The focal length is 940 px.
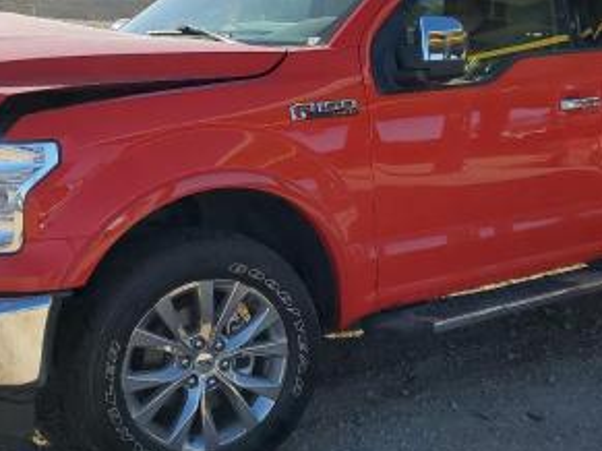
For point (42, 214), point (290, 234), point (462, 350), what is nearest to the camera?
point (42, 214)

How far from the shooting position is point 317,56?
343 centimetres

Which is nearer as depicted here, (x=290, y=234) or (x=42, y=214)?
(x=42, y=214)

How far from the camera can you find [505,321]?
5.08 m

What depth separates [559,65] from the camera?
404 centimetres

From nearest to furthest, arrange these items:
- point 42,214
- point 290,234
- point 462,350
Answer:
point 42,214
point 290,234
point 462,350

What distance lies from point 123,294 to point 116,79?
0.70 m

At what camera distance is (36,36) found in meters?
3.49

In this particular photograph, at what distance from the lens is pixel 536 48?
4026mm

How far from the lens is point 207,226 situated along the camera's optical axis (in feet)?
11.4

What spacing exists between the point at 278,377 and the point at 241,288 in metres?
0.37

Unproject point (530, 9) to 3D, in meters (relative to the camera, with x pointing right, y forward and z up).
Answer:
(1.01, 4.09, 0.96)

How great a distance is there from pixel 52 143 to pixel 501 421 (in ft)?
6.97

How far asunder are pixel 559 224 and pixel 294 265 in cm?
129

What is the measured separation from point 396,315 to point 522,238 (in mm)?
721

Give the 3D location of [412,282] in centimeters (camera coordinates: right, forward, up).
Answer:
(45, 377, -23)

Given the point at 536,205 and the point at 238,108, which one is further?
the point at 536,205

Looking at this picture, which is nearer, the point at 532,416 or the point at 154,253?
the point at 154,253

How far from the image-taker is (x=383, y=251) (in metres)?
3.64

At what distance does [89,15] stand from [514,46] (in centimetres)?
2229

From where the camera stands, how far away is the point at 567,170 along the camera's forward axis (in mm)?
4109

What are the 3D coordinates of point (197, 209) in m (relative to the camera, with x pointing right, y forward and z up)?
(-0.38, 3.51, 0.06)

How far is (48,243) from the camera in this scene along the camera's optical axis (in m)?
2.94
